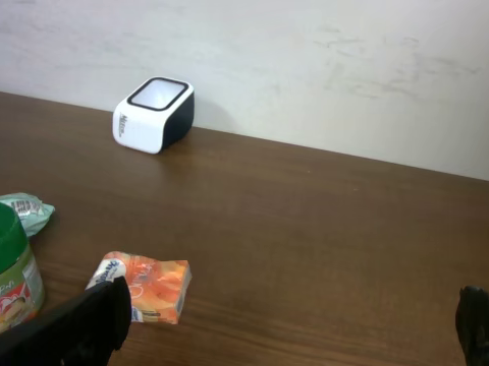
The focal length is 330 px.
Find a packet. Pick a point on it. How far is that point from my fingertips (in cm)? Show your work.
Where the fingertips would meet: at (284, 302), depth ≈ 9.5 cm
Packet: at (158, 279), depth ≈ 27.6 cm
Forward = object depth - fingertip depth = 27.6 - 9.5 = 18.1 cm
Right of the fingertips ≈ -10.6 cm
Down from the fingertips ≈ 4.7 cm
Straight-line distance = √(forward² + right² + down²) = √(18.1² + (-10.6)² + 4.7²) = 21.5 cm
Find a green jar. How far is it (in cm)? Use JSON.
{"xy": [1, 279], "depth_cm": 21.5}
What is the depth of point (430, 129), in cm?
58.8
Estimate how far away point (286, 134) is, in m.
0.628
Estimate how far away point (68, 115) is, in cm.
60.4
